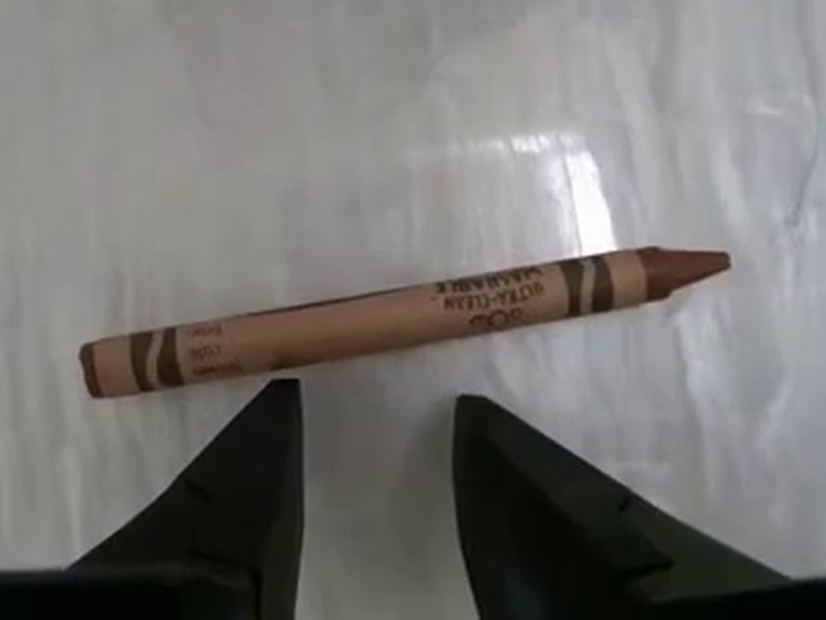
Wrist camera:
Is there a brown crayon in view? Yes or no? Yes
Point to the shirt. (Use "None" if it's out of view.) None
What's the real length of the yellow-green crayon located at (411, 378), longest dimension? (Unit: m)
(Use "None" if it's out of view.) None
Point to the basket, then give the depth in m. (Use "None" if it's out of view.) None
